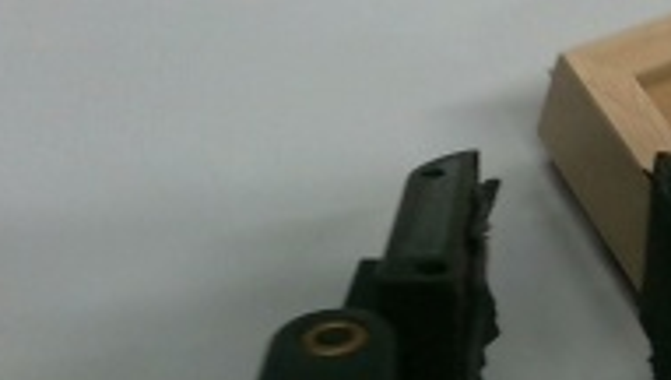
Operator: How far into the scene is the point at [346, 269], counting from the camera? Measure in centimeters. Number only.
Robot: 14
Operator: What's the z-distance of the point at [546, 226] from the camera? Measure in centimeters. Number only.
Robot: 14
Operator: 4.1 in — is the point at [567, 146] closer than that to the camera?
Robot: no
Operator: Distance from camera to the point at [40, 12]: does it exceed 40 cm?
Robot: no
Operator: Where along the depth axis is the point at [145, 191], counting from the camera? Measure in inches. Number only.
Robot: 6
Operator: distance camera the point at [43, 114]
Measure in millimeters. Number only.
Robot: 156
